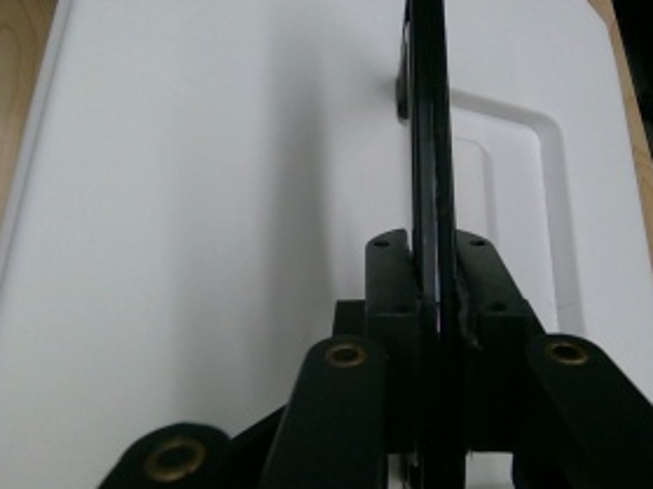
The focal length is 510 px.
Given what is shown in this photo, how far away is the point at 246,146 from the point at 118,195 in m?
0.045

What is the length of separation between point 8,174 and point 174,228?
16.0cm

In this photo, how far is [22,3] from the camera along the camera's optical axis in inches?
11.56

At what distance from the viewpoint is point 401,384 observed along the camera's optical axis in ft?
0.252

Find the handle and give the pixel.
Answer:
[427,132]

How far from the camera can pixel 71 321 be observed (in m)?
0.130

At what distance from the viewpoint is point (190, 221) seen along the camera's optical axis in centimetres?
16.2

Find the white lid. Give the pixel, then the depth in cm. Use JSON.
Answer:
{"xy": [214, 190], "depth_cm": 16.9}

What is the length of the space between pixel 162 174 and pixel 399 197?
8.3 centimetres

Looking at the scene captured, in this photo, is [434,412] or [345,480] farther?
[434,412]

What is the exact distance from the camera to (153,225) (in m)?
0.154

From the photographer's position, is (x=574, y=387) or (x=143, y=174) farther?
(x=143, y=174)

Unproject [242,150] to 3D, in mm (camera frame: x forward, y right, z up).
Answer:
(176, -28, 32)

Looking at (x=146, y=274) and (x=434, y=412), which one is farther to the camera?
(x=146, y=274)

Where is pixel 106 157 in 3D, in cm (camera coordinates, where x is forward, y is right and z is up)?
(15.7, -6.4, 2.6)

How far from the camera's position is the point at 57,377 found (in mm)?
122

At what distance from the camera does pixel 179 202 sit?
16.3 cm

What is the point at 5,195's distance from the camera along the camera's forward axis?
0.873 ft
